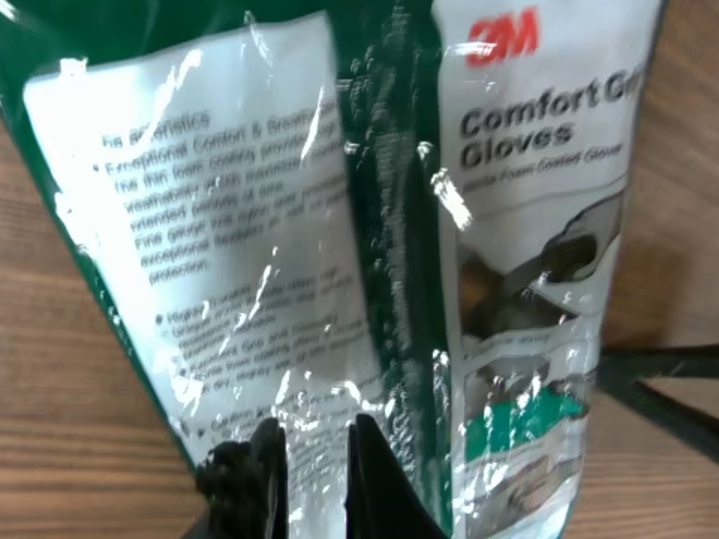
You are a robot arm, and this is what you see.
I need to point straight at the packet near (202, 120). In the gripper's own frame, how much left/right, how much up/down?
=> Left by 0.8in, up by 2.3in
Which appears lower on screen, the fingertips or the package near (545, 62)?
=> The fingertips
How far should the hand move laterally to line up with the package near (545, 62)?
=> Right by 1.8in
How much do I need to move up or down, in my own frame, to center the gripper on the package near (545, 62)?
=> Up by 2.6in
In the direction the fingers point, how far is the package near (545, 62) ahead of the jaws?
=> 1.4in
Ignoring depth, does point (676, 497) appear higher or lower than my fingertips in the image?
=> Lower
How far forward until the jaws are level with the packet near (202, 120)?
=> 0.7in
